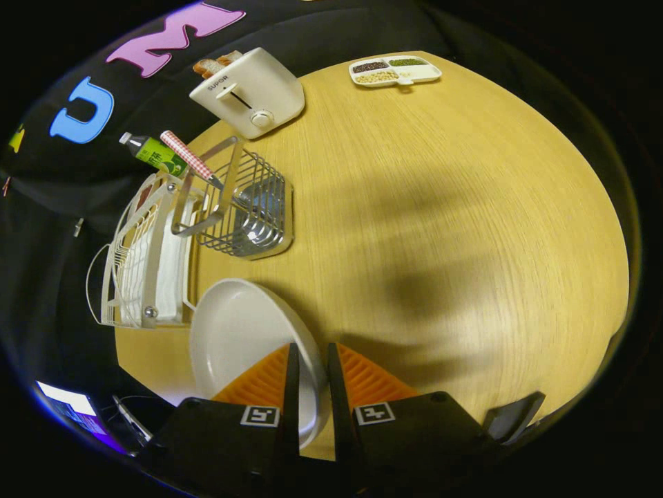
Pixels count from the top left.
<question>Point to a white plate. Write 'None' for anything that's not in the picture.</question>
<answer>(241, 339)</answer>
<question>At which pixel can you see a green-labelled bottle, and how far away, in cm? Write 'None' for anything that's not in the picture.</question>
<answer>(151, 152), 32.6 cm</answer>
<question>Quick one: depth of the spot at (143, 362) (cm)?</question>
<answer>29.8</answer>
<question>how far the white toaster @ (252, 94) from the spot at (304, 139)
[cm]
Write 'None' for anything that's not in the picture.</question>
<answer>11.6</answer>
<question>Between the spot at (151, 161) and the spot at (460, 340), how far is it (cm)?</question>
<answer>61.5</answer>
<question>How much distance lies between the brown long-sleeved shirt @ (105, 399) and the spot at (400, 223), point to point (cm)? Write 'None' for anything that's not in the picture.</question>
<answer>None</answer>
